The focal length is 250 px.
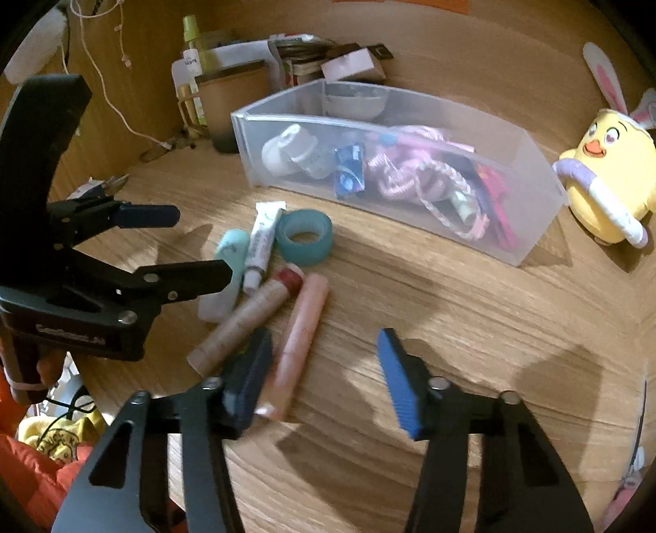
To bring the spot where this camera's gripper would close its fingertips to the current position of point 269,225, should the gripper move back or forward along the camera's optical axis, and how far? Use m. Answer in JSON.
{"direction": "forward", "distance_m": 0.047}

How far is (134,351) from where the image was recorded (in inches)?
2.81

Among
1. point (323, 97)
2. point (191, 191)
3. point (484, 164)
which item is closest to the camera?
point (484, 164)

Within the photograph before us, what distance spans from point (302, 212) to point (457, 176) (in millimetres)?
109

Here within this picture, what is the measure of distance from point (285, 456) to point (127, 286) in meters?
0.10

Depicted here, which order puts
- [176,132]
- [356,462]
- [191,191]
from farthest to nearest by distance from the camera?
[176,132] → [191,191] → [356,462]

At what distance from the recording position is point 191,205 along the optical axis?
0.725 ft

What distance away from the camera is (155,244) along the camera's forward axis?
190mm

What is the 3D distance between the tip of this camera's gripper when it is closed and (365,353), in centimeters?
2.2

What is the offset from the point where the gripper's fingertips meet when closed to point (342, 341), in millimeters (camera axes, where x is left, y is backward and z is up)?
(-9, -4, -1)

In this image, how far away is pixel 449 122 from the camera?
8.80 inches

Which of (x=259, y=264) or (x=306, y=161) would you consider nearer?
(x=259, y=264)

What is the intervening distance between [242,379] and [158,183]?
0.994ft

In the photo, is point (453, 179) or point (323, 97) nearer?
point (453, 179)

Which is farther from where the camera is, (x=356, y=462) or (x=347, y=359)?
(x=347, y=359)

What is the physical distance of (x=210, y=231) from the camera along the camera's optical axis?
194 millimetres

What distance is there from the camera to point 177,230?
19.9cm

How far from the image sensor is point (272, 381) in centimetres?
10.9

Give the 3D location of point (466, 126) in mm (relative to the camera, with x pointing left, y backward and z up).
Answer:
(-160, -216, 163)

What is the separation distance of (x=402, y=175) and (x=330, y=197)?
6.8 cm

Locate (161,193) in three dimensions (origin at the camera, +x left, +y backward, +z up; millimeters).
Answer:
(193, -244, 93)

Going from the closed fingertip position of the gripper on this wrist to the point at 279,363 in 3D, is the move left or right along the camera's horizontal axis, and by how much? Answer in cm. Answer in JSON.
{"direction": "left", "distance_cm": 2.2}

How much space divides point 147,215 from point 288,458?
189 mm

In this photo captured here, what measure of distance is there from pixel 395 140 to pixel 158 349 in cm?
19.8

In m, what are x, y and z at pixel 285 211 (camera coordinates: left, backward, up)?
(0.031, -0.203, 0.050)

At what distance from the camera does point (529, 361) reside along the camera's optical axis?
0.370 ft

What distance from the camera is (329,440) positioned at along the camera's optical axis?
0.10 m
